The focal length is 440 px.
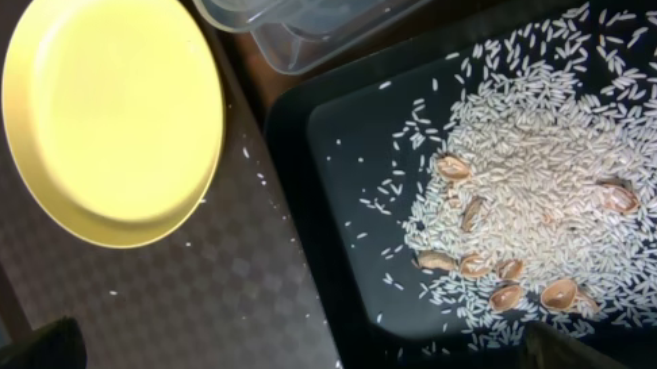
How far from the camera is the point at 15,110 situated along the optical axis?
0.308 m

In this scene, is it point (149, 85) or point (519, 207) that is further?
point (149, 85)

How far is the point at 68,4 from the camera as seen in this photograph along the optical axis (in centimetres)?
28.6

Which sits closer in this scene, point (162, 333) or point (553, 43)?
point (553, 43)

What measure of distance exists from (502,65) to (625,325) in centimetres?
14.8

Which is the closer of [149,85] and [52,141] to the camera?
[149,85]

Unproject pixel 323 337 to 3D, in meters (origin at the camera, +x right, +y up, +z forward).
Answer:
(-0.004, -0.100, 0.285)

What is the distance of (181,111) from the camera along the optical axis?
11.15 inches

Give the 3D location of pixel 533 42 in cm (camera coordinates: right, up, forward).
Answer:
(10.1, 7.0, 22.6)

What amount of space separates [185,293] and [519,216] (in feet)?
0.738

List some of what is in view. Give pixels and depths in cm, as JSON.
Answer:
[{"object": "beige crumbs", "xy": [542, 185], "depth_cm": 23.5}, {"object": "black tray", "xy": [434, 361], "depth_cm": 26.6}]

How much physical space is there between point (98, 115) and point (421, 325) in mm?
261

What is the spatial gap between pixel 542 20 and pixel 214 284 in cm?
25.0

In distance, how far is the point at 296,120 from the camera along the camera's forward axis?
0.851 feet

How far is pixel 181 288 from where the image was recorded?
0.310 m

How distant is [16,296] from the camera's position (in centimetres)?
36.0

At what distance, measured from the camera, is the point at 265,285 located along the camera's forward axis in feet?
0.953

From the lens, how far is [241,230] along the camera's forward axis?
0.289 metres
